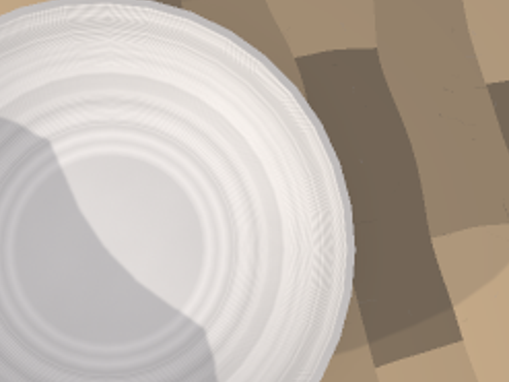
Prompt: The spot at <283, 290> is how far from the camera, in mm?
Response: 355 millimetres, roughly.

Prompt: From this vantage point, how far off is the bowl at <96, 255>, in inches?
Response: It's about 14.4 inches away.

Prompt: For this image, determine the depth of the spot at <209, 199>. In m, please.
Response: That's 0.370 metres.

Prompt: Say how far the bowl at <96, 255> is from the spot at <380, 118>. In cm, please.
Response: The distance is about 13.6 centimetres.

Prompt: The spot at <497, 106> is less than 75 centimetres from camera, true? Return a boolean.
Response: True

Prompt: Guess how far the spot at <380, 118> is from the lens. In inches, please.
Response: 15.1 inches, roughly.

